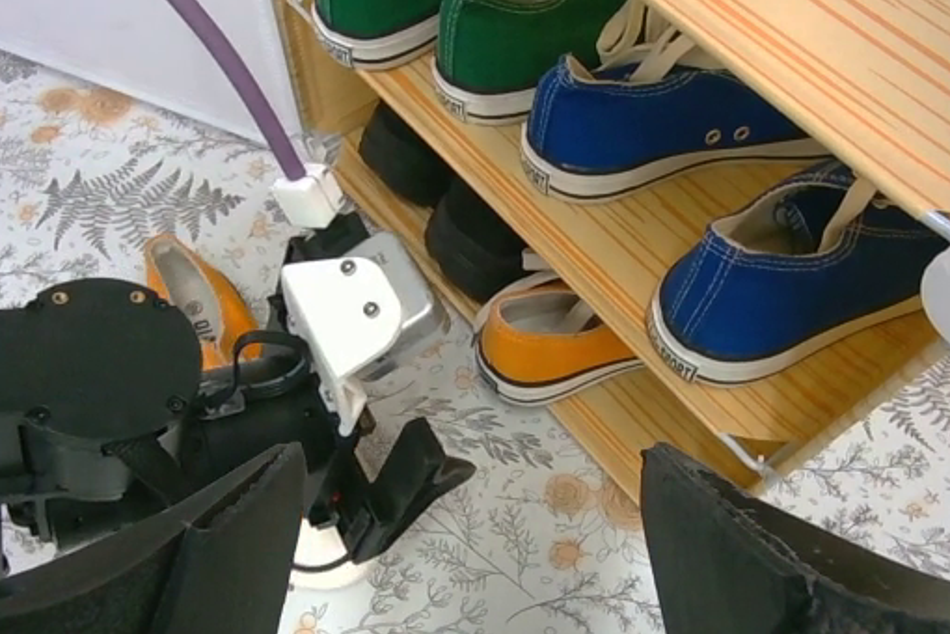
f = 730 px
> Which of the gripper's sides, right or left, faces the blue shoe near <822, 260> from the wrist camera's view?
Right.
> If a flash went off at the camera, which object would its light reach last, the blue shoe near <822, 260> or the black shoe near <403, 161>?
The black shoe.
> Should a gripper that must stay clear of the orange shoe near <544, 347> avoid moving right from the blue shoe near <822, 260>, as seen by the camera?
No.
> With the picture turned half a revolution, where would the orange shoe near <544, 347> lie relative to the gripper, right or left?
Left.
